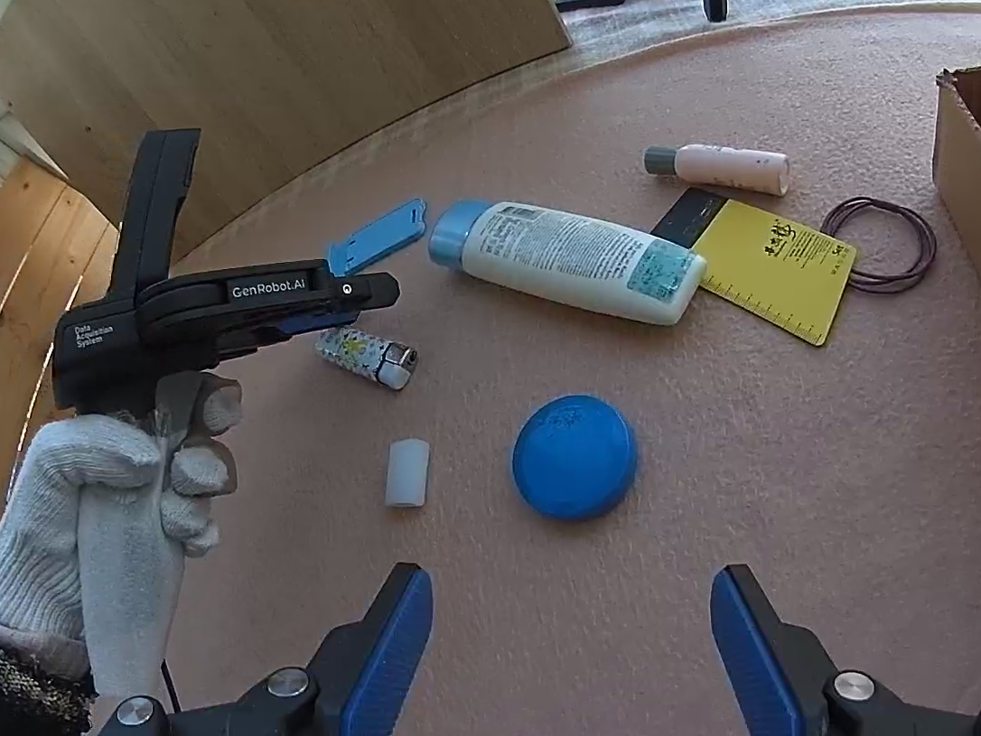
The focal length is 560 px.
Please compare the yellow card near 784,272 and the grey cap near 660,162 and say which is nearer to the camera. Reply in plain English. In the comparison between the yellow card near 784,272 and the grey cap near 660,162, the closer to the camera is the yellow card.
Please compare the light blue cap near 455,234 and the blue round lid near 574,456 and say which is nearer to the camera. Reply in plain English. In the comparison between the light blue cap near 455,234 and the blue round lid near 574,456, the closer to the camera is the blue round lid.
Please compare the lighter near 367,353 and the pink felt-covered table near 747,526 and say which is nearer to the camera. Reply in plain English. In the comparison between the lighter near 367,353 and the pink felt-covered table near 747,526, the closer to the camera is the pink felt-covered table.
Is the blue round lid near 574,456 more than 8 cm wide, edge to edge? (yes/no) no
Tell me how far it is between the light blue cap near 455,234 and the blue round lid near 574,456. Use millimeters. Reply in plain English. The light blue cap near 455,234 and the blue round lid near 574,456 sit about 136 mm from each other.
